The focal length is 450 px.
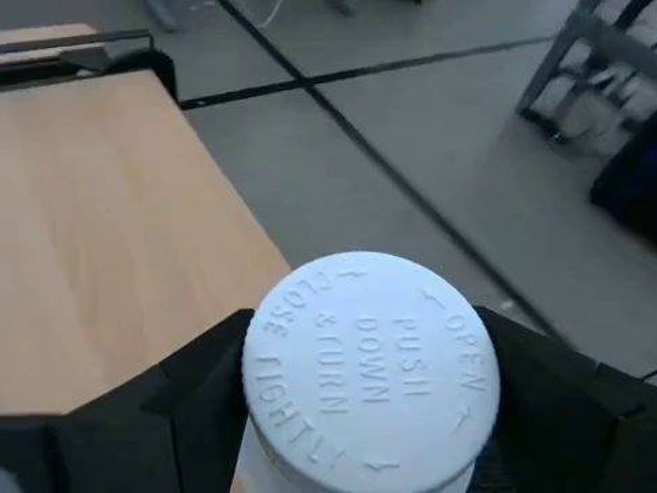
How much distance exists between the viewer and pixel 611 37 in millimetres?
2135

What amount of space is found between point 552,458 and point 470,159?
2236 millimetres

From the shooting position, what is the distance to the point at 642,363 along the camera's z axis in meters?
1.58

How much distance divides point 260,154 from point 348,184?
1.275 feet

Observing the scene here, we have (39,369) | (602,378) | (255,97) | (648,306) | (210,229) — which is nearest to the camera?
(602,378)

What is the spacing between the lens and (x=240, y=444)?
3.48 inches

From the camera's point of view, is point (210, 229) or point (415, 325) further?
point (210, 229)

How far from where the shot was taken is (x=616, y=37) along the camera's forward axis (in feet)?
6.93

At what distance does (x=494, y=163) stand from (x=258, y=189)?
1.20 m

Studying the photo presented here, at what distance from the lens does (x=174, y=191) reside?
0.972 ft

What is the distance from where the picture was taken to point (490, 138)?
231.5 cm

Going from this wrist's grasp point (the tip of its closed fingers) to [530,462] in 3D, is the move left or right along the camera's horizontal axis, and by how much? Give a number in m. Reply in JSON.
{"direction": "right", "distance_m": 0.028}

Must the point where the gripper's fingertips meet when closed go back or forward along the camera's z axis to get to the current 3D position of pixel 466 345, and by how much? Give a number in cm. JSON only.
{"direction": "back", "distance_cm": 2.3}

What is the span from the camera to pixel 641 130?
2006 millimetres

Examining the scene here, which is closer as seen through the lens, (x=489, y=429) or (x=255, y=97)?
(x=489, y=429)

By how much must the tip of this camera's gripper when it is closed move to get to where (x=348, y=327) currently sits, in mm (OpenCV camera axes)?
(-3, -3, -22)

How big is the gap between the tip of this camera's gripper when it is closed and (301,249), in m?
1.46

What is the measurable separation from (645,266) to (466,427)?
2.29m

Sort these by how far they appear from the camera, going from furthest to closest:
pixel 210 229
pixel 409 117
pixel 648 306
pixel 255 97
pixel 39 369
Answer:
pixel 409 117
pixel 255 97
pixel 648 306
pixel 210 229
pixel 39 369

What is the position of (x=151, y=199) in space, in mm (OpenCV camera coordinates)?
(-117, -31, 288)

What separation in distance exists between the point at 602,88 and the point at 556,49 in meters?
0.39

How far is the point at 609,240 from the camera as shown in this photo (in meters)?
2.00

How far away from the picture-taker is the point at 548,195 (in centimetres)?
211.1

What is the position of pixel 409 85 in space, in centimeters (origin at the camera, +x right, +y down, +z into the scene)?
(45.0, -89.5, 247.1)

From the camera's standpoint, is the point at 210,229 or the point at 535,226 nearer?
the point at 210,229

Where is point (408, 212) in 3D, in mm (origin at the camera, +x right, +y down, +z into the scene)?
(325, -137, 1820)

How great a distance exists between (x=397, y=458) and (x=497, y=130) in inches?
100.39
